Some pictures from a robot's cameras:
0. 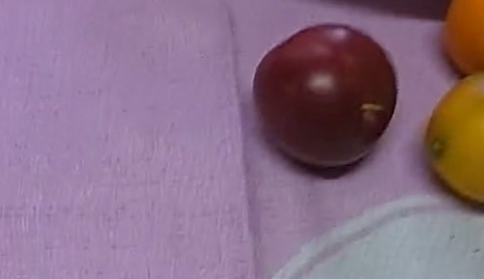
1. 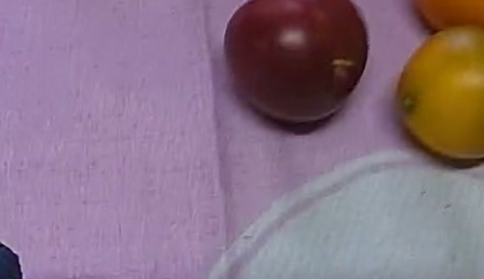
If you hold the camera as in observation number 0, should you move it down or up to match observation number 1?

down

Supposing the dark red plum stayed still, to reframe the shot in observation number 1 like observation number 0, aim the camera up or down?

up

